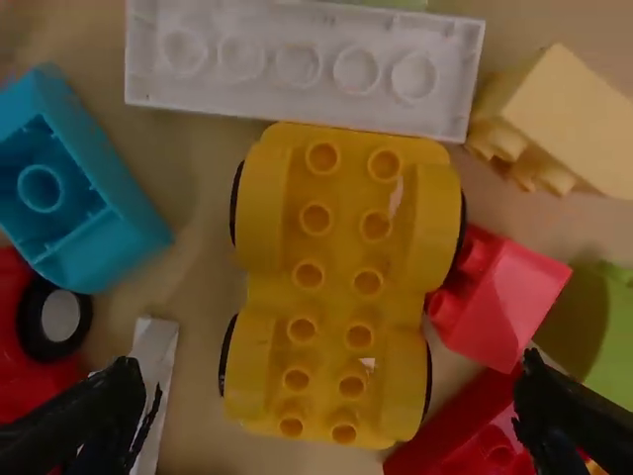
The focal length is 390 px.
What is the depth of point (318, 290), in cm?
11.3
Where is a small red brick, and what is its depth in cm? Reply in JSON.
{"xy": [509, 307], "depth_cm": 10.4}
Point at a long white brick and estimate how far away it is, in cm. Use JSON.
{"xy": [297, 30], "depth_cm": 10.5}
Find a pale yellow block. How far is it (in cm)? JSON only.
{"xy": [569, 119], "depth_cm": 9.2}
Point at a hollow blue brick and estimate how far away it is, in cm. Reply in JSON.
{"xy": [99, 213], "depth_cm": 10.7}
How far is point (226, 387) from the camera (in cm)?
11.2
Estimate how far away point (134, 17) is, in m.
0.103
